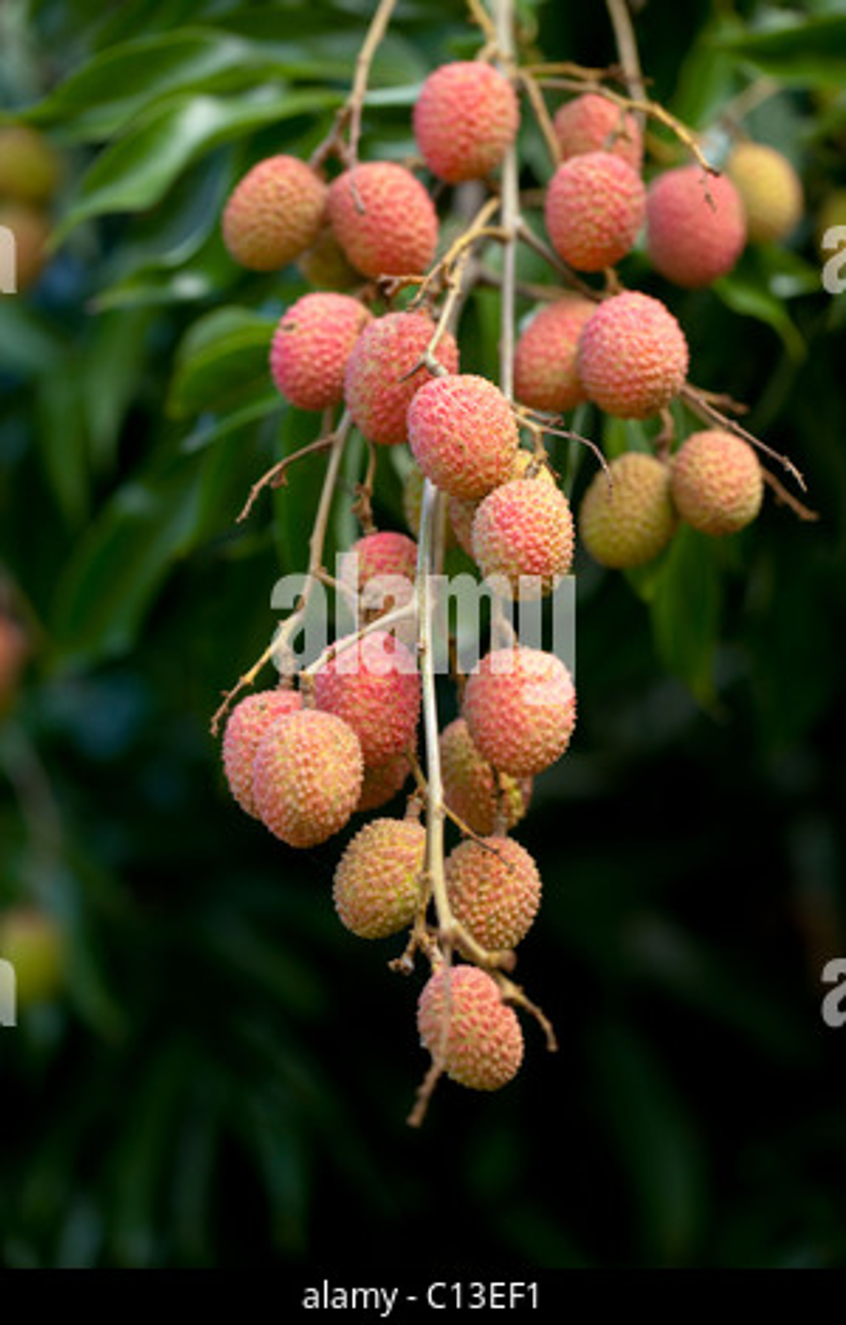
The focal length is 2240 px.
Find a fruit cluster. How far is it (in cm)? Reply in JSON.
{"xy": [486, 500], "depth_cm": 54.4}
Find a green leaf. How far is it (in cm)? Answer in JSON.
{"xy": [176, 148], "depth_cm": 78.6}
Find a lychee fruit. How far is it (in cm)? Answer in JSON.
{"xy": [308, 776], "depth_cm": 53.4}
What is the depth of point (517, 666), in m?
0.553
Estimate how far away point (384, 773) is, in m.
0.578
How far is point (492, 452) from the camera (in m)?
0.539
